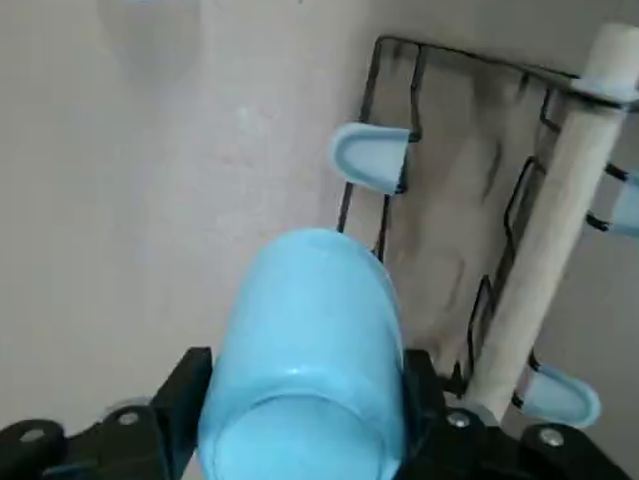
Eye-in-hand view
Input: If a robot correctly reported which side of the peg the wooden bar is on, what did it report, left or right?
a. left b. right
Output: b.
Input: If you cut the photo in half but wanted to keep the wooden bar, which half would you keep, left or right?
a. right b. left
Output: a.
